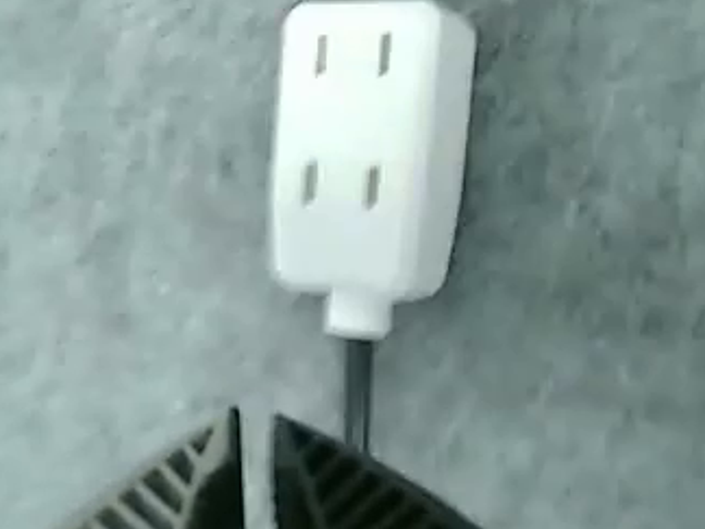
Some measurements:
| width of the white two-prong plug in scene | 3.5 cm |
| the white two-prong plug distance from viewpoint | 17.7 cm |
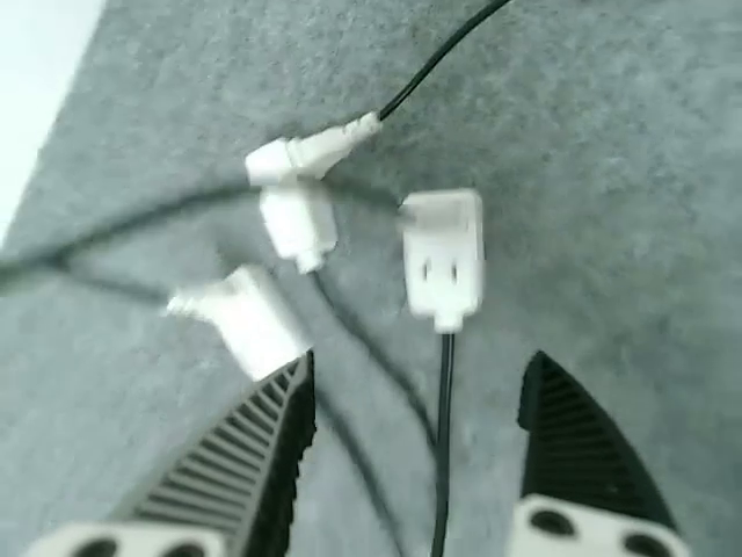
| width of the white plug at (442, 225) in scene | 2.9 cm |
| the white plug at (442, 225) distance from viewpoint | 19.5 cm |
